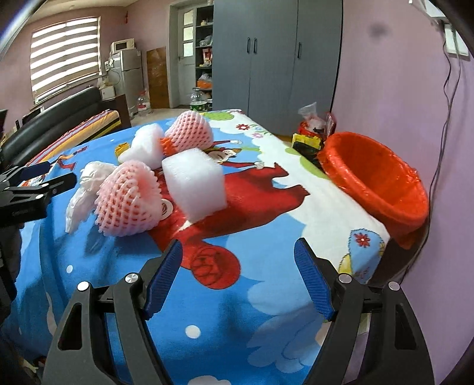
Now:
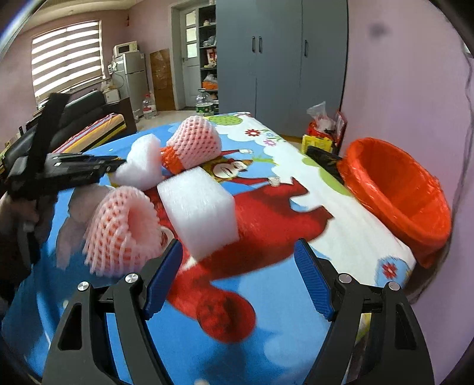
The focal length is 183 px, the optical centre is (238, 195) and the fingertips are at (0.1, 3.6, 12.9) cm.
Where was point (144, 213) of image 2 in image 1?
[150, 182]
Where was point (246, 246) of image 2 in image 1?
[233, 213]
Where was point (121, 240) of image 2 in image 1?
[132, 198]
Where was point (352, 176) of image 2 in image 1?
[329, 163]
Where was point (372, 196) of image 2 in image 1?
[347, 179]
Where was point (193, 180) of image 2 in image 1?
[191, 157]
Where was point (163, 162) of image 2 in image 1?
[163, 151]
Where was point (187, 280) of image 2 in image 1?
[182, 237]
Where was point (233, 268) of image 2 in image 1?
[222, 229]
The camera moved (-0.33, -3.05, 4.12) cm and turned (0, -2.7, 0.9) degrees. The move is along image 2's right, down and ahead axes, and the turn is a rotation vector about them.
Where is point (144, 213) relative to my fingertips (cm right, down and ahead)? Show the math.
Match in image 1: (150, 182)
Lens distortion: too large to triangulate
Depth by eye ≈ 15.4 cm
Right of the camera ≈ -8.8 cm
Down from the camera ≈ 1.7 cm
Offset = (right, down, depth) - fingertips = (-8.8, 1.7, 15.4) - (0.1, 3.6, 12.9) = (-8.9, -1.9, 2.5) cm
Would closing now pinch that exact spot? no
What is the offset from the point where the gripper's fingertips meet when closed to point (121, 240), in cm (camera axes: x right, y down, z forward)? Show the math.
Match in image 1: (132, 198)
Lens distortion: too large to triangulate
Depth by eye ≈ 11.7 cm
Right of the camera ≈ -9.0 cm
Down from the camera ≈ 3.5 cm
Offset = (right, down, depth) - fingertips = (-9.0, 3.5, 11.7) - (0.1, 3.6, 12.9) = (-9.1, -0.1, -1.2) cm
Would closing now pinch that exact spot? no
